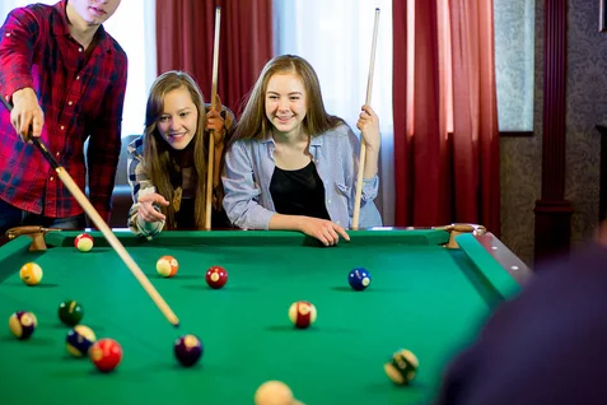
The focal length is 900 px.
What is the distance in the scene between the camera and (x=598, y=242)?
2.65ft

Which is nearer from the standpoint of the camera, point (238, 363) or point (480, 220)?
point (238, 363)

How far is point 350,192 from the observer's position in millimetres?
3243

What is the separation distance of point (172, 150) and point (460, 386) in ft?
8.09

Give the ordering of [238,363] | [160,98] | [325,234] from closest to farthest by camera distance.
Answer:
[238,363], [325,234], [160,98]

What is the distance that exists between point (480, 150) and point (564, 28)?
2.59 feet

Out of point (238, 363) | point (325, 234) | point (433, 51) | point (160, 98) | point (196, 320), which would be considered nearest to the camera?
point (238, 363)

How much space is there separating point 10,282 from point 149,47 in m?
2.87

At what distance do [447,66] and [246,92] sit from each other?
1102 mm

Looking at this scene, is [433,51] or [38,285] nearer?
[38,285]

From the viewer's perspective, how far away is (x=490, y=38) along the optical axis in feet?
15.9

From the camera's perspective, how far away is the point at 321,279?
219 centimetres

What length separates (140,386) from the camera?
1.42 meters

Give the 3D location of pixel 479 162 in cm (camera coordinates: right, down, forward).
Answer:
(97, -22, 497)

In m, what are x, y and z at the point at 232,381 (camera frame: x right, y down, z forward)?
(-0.11, 0.28, 1.43)

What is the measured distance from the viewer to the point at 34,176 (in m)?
3.04

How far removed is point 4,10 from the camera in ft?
15.9

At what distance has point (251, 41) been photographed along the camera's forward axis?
4.87 metres

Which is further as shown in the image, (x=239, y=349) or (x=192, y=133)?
(x=192, y=133)

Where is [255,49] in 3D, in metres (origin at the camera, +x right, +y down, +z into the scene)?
(-0.26, -0.83, 4.84)

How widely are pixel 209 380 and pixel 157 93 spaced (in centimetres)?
178

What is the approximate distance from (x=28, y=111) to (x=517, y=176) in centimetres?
329

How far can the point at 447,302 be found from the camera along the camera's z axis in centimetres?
192
